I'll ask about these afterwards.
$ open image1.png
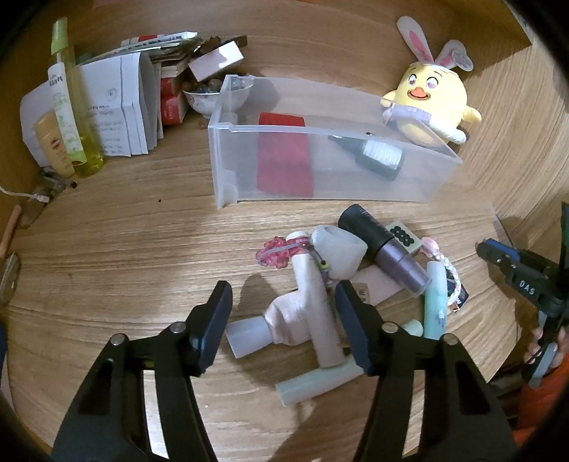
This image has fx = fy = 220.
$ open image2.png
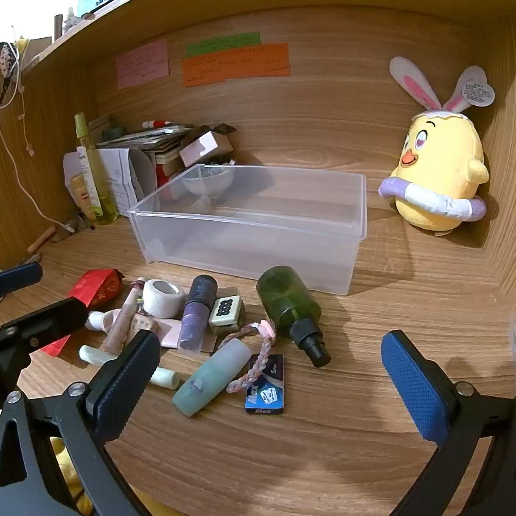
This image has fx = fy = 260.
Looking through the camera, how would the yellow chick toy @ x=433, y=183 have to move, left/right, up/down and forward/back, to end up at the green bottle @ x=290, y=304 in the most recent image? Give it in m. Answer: 0.186 metres to the left, 0.128 metres down, 0.065 metres back
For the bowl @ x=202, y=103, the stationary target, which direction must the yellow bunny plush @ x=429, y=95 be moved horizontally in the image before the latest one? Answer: left
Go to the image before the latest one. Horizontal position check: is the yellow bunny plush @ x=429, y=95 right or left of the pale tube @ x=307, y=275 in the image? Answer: right
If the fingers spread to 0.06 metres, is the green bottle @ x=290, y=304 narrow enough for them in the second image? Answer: yes
